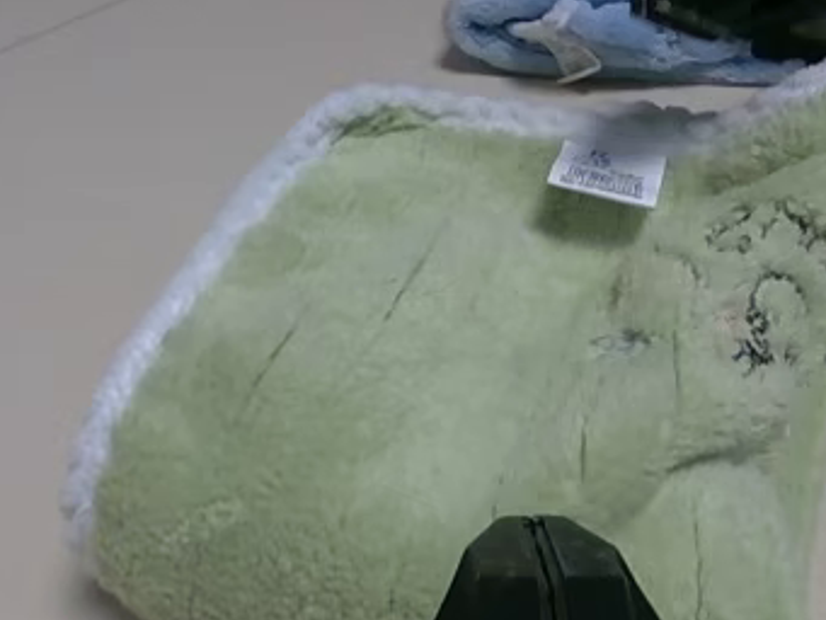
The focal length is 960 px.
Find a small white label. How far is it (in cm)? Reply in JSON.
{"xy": [626, 178], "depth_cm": 21.5}
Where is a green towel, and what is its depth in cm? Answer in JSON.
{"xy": [417, 342], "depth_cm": 19.1}
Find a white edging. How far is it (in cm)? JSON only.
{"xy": [502, 117], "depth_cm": 23.8}
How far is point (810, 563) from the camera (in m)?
0.218
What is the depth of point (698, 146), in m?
0.216
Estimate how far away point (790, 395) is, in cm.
18.3
